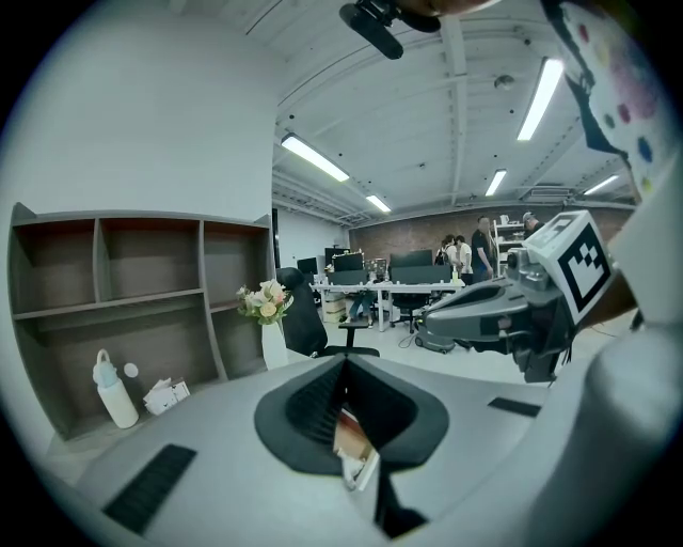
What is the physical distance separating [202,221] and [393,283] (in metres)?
2.341

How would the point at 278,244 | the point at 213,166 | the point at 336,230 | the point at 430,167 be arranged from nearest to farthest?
1. the point at 213,166
2. the point at 430,167
3. the point at 278,244
4. the point at 336,230

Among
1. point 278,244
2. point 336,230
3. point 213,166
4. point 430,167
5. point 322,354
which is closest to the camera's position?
point 213,166

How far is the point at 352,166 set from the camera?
2.618 metres

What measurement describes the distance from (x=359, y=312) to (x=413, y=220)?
347.8 centimetres

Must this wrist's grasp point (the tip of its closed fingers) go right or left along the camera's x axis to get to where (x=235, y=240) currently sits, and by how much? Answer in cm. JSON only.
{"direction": "left", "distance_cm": 44.2}

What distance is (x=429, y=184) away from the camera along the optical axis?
322.3 cm

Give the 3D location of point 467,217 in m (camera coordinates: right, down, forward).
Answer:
(3.716, -1.679, 3.852)

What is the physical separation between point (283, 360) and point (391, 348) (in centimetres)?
187.4

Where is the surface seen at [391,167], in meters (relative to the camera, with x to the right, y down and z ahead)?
(0.944, -2.038, 2.643)

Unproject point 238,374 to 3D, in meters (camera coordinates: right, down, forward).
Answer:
(-0.391, 0.381, 0.492)

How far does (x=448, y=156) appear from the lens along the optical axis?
2137 millimetres

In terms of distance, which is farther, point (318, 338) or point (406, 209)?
point (406, 209)

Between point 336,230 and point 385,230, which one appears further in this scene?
point 336,230

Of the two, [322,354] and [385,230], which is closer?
[322,354]

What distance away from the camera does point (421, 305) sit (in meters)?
2.318

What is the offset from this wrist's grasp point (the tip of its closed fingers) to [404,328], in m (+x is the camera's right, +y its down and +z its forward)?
(1.060, 0.855, 2.404)

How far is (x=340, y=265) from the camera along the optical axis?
2887 mm

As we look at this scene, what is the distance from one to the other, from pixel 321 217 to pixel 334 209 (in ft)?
1.658

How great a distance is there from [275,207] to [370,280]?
304.2cm

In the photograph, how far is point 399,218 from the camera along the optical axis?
4794 mm

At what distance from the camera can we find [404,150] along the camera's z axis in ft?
6.999

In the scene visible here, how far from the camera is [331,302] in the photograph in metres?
3.142

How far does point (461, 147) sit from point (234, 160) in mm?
2826

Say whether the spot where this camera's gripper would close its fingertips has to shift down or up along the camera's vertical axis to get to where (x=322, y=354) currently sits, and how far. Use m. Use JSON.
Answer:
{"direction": "down", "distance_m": 0.575}

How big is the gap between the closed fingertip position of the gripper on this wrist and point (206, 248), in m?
0.644

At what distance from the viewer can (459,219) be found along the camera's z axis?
3.983m
